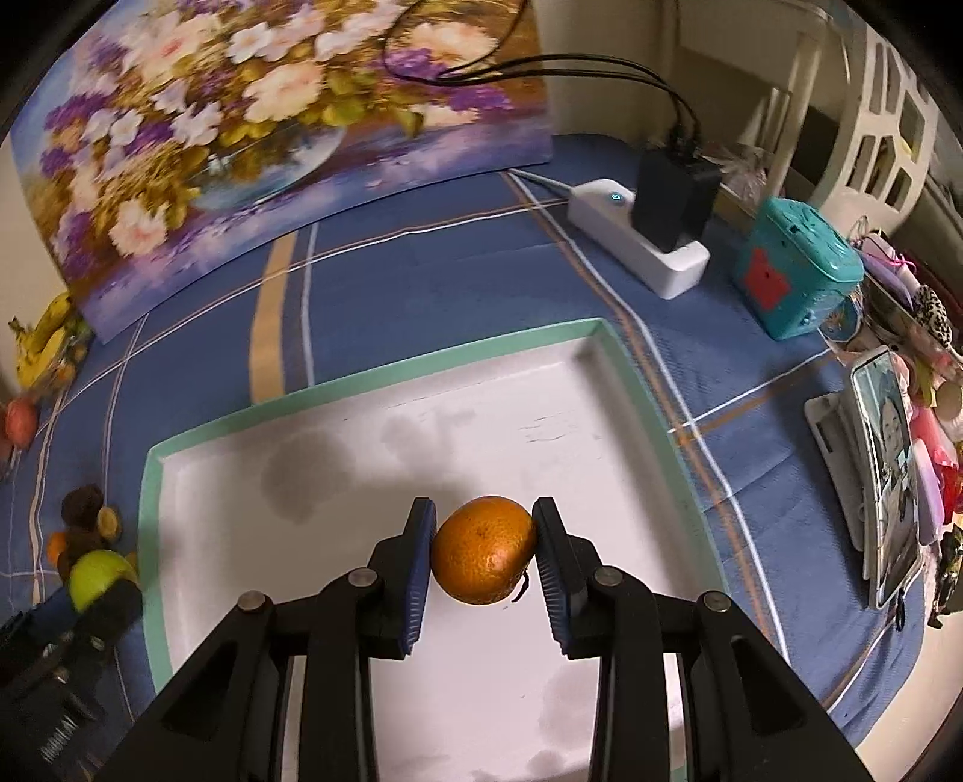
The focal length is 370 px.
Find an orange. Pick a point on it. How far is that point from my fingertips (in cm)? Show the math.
Where the fingertips would meet: at (482, 513), depth ≈ 12.9 cm
Orange: at (483, 551), depth ≈ 9.7 cm
Ahead = object depth - fingertip depth = 9.7 - 12.9 = -3.2 cm
Right of the fingertips ≈ 0.0 cm
Down from the fingertips ≈ 0.2 cm
Distance = √(ahead² + right² + down²) = √((-3.2)² + 0.0² + 0.2²) = 3.2 cm
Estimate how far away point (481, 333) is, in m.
0.215
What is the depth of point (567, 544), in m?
0.089
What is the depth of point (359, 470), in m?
0.183
